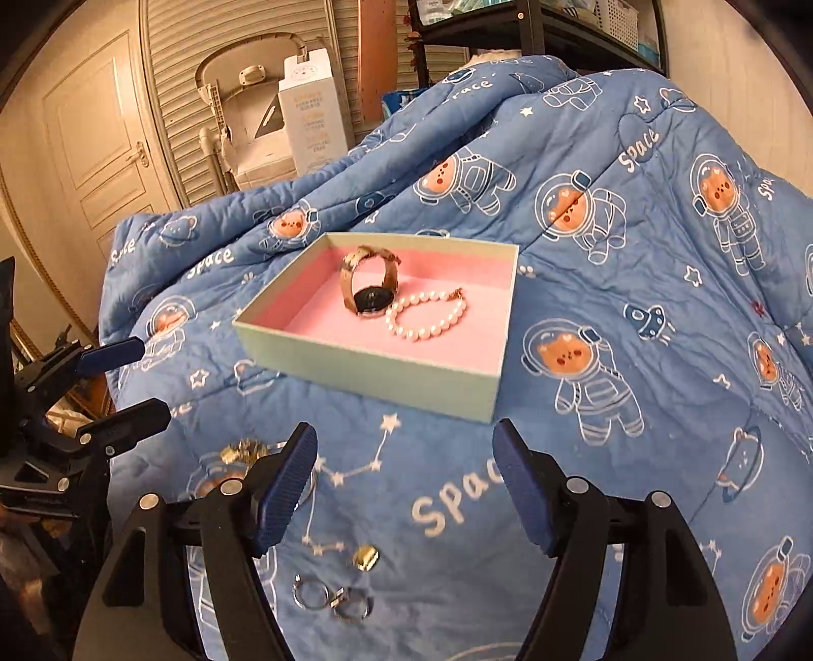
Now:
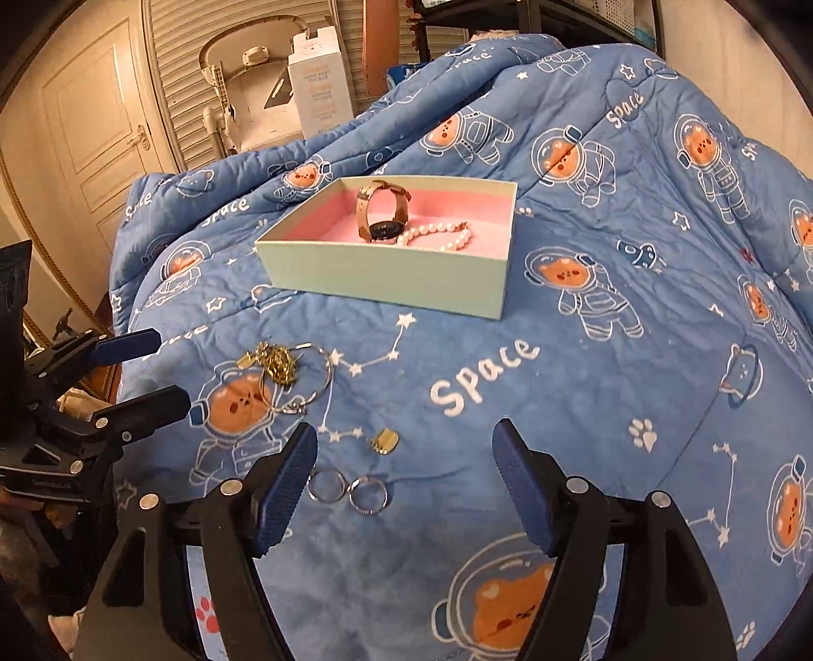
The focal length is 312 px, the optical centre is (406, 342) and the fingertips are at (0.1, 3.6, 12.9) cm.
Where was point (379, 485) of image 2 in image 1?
[360, 596]
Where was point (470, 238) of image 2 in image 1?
[465, 310]
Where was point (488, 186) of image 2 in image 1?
[486, 249]
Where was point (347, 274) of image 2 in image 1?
[329, 368]
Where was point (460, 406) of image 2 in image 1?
[441, 526]
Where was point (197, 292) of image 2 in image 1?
[181, 361]
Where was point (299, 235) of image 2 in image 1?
[280, 312]
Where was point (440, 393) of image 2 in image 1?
[422, 511]
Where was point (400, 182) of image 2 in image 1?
[389, 244]
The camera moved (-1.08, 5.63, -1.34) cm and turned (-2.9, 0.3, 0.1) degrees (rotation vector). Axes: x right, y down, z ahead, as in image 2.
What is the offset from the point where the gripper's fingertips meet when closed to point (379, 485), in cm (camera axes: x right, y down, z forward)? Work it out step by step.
In image 1: (360, 596)
Lens distortion: too large to triangulate
Depth by eye ≈ 13.8 cm
Right of the camera ≈ -1.3 cm
Down from the camera ≈ 6.8 cm
From the fingertips = (right, down, depth) - fingertips = (-1.3, 6.8, 13.8) - (0.1, 3.6, 12.9) = (-1.4, 3.2, 0.9) cm
Would closing now pinch that exact spot? no
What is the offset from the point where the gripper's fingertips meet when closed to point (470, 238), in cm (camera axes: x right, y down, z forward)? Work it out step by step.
In image 1: (465, 310)
Lens distortion: too large to triangulate
Depth by eye ≈ 27.9 cm
Right of the camera ≈ 6.1 cm
Down from the camera ≈ -9.9 cm
From the fingertips = (right, down, depth) - fingertips = (6.1, -9.9, 27.9) - (0.1, 3.6, 12.9) = (6.0, -13.5, 15.0) cm
Would closing now pinch that exact spot? no
